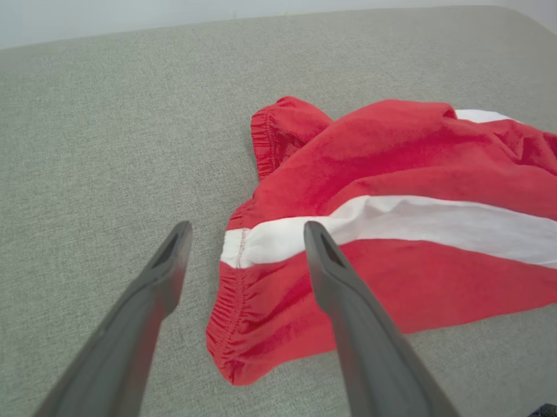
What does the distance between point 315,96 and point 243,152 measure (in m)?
0.090

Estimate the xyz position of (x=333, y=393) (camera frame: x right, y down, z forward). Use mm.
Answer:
(30, 104, 164)

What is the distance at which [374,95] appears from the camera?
0.262 metres

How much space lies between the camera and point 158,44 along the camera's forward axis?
10.46 inches

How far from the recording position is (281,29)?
30.2 centimetres

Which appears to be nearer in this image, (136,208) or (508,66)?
(136,208)

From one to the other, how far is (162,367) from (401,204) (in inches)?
6.10

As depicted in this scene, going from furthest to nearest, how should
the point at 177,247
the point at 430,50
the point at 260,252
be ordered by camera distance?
1. the point at 430,50
2. the point at 260,252
3. the point at 177,247

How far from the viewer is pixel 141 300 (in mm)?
67

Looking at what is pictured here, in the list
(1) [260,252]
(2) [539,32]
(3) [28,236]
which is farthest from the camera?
(2) [539,32]

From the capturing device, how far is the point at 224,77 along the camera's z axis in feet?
0.817

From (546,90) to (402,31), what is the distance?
0.538 feet

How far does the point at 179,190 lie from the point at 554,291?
26.5 centimetres

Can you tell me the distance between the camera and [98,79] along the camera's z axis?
231 mm

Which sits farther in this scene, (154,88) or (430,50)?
(430,50)

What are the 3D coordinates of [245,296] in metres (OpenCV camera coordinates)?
(-0.016, 0.041, 0.133)

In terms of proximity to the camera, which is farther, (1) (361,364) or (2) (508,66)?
(2) (508,66)

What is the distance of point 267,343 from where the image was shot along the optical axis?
0.449ft

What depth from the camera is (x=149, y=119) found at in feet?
0.700

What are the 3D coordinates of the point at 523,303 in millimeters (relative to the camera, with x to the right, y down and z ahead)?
(163, 64, 204)

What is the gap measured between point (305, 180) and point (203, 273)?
0.273ft

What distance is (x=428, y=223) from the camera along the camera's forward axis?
6.75 inches

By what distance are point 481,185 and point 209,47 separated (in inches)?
10.10
